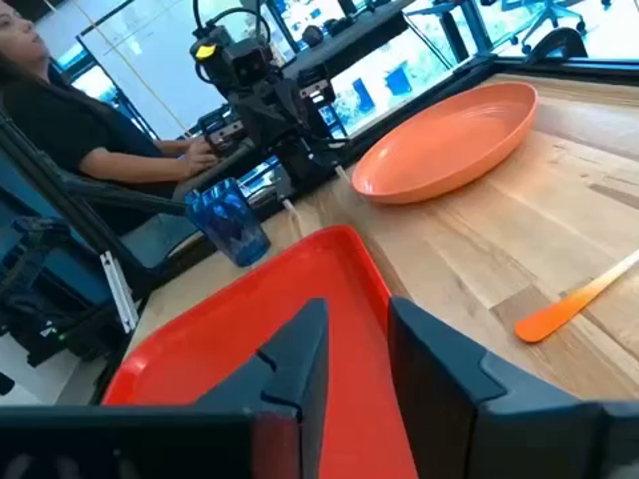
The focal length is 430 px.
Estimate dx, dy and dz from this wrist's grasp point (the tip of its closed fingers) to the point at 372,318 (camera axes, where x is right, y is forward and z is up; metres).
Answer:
(0.037, 0.282, -0.053)

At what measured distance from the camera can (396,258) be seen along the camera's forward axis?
45.0 cm

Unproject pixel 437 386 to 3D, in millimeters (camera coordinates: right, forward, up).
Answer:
(20, 73, -25)

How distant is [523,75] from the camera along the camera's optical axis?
65.6 centimetres

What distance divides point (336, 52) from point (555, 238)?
34.68 inches

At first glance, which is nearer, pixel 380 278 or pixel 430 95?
pixel 380 278

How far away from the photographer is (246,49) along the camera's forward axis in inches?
21.64

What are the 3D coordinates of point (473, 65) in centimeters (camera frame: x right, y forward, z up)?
(27.3, 76.6, 30.9)

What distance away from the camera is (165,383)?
1.622 feet

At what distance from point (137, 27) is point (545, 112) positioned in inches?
114.09

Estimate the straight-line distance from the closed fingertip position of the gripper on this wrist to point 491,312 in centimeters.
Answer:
24.9

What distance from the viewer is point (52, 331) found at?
835 mm

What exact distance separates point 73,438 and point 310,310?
62 mm

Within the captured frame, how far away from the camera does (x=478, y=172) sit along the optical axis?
0.47 m

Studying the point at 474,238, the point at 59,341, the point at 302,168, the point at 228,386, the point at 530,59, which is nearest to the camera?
the point at 228,386

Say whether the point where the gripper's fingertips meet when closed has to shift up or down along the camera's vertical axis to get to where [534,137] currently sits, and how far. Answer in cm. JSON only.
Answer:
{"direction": "up", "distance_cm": 13.5}

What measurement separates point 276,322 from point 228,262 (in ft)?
0.85

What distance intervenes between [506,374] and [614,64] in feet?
1.91

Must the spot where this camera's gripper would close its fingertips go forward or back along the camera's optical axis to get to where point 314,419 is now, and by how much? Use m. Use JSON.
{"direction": "back", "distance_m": 0.036}

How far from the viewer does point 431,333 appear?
84mm

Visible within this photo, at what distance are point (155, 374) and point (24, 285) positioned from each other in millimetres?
500

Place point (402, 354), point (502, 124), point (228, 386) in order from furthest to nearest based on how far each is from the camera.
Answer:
point (502, 124)
point (402, 354)
point (228, 386)

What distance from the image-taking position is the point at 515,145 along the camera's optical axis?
46.8 centimetres

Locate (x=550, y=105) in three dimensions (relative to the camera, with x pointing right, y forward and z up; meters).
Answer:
(0.285, 0.531, 0.165)

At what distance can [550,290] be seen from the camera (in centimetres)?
31.0

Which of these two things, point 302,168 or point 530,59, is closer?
point 530,59

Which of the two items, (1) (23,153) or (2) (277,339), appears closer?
(2) (277,339)
